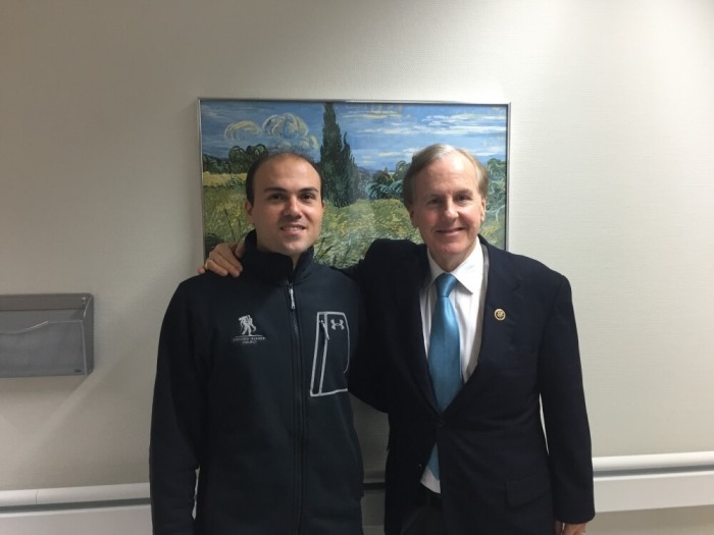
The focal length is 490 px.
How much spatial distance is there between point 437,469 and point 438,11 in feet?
4.57

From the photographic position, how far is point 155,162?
5.01ft

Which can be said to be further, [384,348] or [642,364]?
[642,364]

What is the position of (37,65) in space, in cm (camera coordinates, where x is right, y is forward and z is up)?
(-95, 147, 60)

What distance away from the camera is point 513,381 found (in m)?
1.26

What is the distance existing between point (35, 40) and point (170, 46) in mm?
389

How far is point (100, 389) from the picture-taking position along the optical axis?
1567 mm

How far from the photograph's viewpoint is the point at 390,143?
5.20 ft

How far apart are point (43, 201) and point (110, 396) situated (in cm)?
64

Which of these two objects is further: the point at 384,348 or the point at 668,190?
the point at 668,190

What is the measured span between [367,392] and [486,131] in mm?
922

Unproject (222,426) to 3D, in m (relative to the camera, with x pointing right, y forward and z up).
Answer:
(-0.33, 1.21, -0.39)

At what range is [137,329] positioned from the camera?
157cm

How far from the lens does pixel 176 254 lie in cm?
156

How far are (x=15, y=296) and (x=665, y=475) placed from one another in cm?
227

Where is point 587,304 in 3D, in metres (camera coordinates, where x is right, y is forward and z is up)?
(0.81, 1.73, -0.13)

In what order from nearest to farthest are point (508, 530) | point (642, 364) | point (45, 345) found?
point (508, 530) < point (45, 345) < point (642, 364)

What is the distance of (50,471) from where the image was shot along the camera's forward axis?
1.57 m

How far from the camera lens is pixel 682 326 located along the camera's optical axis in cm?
178

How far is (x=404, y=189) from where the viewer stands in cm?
142

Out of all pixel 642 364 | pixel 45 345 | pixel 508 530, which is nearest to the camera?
pixel 508 530

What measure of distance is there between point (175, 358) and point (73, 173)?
723 mm
